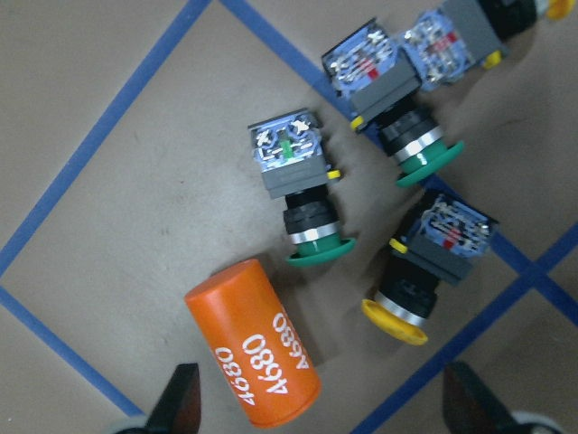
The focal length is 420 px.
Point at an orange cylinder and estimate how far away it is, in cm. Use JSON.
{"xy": [237, 311], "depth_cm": 21.2}
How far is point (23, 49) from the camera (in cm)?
24.4
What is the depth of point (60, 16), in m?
0.239
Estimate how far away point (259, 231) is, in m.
0.247
